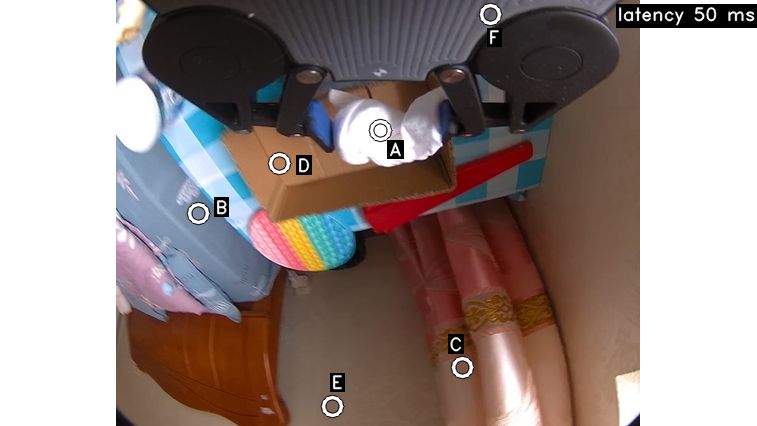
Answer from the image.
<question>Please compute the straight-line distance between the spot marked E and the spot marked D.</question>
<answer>~98.2 cm</answer>
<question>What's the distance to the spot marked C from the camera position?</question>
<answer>~35.4 cm</answer>
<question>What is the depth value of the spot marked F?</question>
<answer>~3.4 cm</answer>
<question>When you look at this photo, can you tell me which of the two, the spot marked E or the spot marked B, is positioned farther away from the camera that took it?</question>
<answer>the spot marked E</answer>
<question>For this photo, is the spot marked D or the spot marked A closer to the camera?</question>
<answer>the spot marked A</answer>
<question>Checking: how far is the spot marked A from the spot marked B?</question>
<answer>~78.2 cm</answer>
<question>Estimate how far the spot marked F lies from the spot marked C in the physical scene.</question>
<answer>~47.8 cm</answer>
